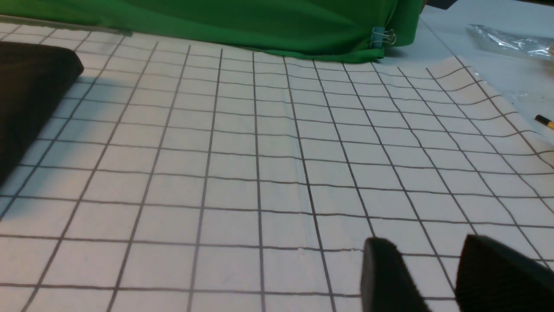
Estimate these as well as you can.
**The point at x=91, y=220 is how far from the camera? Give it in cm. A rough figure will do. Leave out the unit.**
29

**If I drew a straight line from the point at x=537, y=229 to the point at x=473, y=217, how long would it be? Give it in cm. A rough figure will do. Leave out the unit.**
5

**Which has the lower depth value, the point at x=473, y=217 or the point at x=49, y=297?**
point at x=49, y=297

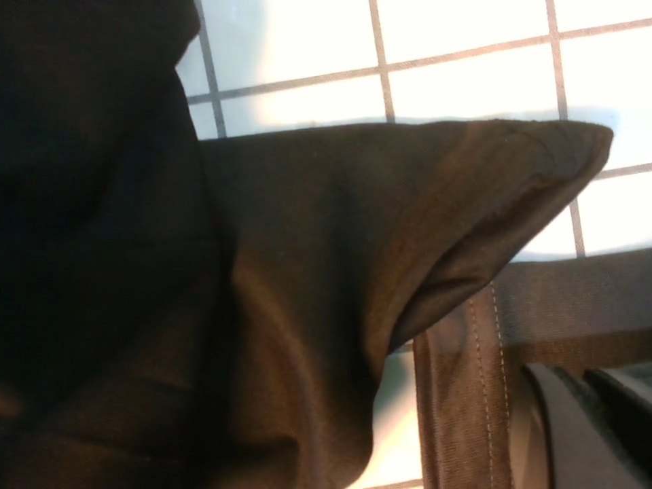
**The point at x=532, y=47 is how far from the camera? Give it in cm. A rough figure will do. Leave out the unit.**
16

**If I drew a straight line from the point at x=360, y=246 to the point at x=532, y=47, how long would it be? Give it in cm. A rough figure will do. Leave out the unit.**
7

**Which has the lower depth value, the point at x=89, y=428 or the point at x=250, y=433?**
point at x=89, y=428

